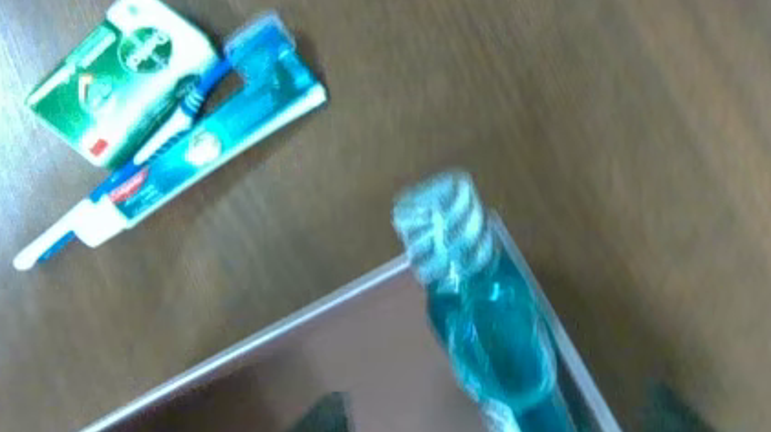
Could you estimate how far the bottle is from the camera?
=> about 8.5 inches
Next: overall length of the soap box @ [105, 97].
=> about 3.4 inches
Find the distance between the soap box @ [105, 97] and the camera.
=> about 12.0 inches
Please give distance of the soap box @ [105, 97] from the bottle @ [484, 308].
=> about 9.2 inches
